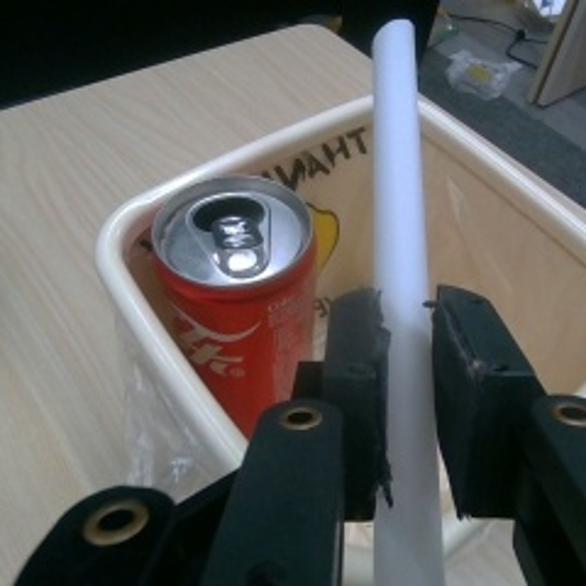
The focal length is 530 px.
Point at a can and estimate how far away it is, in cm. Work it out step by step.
Pixel: (233, 228)
Edge pixels: (174, 321), (314, 287)
Size in the image = sqrt((314 - 174)^2 + (321 - 287)^2) = 144 px
True size: about 5.0 cm
Depth = focal length * true size / size in the image = 530 * 5.0 / 144 = 18.4 cm
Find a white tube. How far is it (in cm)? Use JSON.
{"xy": [408, 523], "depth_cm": 8.5}
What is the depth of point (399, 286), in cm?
10.5
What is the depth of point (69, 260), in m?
0.353
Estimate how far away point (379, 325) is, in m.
0.093
